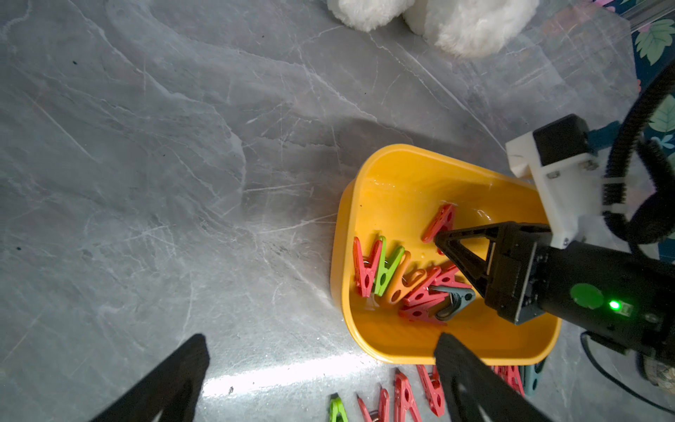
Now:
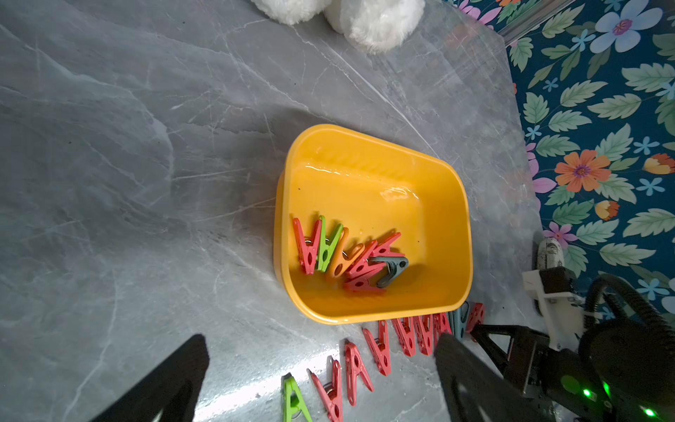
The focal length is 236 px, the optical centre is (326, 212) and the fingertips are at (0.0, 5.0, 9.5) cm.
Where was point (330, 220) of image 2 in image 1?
[391, 241]
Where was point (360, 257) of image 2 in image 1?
[420, 285]
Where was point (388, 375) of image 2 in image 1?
[440, 416]
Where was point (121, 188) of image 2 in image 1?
[201, 198]
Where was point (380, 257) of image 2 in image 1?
[443, 286]
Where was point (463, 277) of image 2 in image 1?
[546, 327]
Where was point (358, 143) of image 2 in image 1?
[431, 164]
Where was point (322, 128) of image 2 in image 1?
[396, 148]
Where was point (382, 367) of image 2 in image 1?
[434, 406]
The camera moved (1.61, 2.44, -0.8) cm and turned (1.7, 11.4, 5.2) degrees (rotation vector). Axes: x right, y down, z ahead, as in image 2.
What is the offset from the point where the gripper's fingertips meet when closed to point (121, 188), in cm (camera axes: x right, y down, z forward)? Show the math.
Same point in image 1: (201, 198)
Lens distortion: small
Corrected for the turn = (201, 198) rotated by (-1.7, -11.4, -5.2) degrees = (132, 219)
Shift in y = 219 - 188 = 31 px
Pixels from centre = 219 - 212 = 7 px
Depth = (focal length * move down - pixels from centre * move ahead) / shift = (236 * 2.44 - 7 * (-0.8)) / 31 = (575.84 - (-5.6)) / 31 = 581.44 / 31 = 18.8 cm
Right of the camera = (x - centre x) * depth / focal length = (121 - 326) * 18.8 / 236 = -16.3 cm
Down from the camera = (y - centre y) * depth / focal length = (188 - 212) * 18.8 / 236 = -1.9 cm
Offset = (right, down, depth) - fingertips = (-16.3, -1.9, 18.8) - (0.0, 5.0, 9.5) = (-16.3, -6.9, 9.3) cm
Would closing now pinch that exact spot? no
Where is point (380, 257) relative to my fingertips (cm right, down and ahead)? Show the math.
Same point in image 1: (443, 286)
Lens distortion: small
Corrected for the turn = (443, 286) rotated by (-1.7, -11.4, -5.2) degrees = (396, 280)
Shift in y = 280 - 257 = 23 px
Pixels from centre = 280 - 212 = 68 px
Depth = (focal length * move down - pixels from centre * move ahead) / shift = (236 * 2.44 - 68 * (-0.8)) / 23 = (575.84 - (-54.4)) / 23 = 630.24 / 23 = 27.4 cm
Right of the camera ≈ 6.2 cm
Down from the camera ≈ 4.9 cm
Offset = (right, down, depth) - fingertips = (6.2, 4.9, 27.4) - (0.0, 5.0, 9.5) = (6.2, -0.1, 17.9) cm
Would closing now pinch that exact spot? no
